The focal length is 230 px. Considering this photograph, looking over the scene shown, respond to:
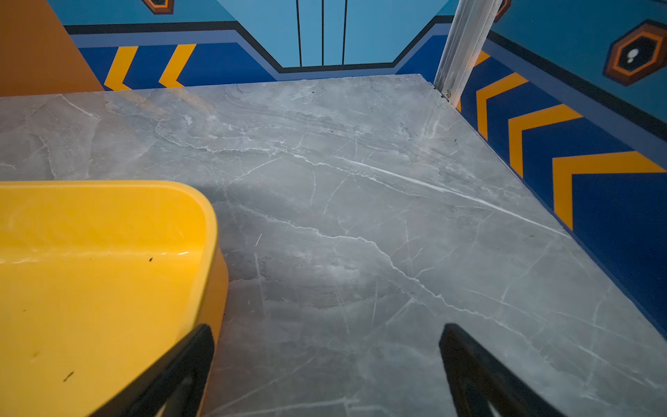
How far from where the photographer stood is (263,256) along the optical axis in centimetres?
19.3

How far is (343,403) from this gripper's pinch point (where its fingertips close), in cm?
7.3

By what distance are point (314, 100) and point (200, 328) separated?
330mm

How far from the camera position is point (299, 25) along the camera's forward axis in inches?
14.15

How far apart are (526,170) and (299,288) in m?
0.34

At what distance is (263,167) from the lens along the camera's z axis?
26.2 cm

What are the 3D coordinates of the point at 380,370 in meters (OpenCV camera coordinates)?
(0.034, 0.098, 0.146)

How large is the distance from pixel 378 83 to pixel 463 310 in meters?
0.34

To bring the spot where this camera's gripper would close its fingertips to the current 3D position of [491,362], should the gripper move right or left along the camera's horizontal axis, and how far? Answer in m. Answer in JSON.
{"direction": "right", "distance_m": 0.051}

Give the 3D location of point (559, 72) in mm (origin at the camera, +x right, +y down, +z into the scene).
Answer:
(268, -140, 268)

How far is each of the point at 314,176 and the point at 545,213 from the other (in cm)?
22.9

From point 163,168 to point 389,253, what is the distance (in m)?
0.25

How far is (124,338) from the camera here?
5.96 inches

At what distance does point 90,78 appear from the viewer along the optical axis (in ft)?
1.21

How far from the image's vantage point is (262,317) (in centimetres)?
16.3

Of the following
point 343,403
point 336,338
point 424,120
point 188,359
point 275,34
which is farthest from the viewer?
point 275,34

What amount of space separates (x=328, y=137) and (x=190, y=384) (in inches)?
10.34

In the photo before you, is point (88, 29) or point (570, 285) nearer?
point (570, 285)

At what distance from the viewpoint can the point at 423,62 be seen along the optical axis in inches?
16.65

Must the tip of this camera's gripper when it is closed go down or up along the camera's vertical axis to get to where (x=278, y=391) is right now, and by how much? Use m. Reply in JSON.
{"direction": "down", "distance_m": 0.054}

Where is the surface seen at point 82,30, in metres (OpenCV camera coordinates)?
(-0.342, -0.226, 0.328)

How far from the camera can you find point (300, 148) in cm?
28.4

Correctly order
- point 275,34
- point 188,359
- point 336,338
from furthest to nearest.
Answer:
point 275,34 > point 336,338 > point 188,359

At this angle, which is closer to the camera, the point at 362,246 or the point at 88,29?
the point at 362,246

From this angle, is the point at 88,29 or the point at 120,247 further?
the point at 88,29

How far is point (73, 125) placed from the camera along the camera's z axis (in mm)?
307

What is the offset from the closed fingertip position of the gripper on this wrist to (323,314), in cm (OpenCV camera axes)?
(-0.1, 2.4, 7.1)
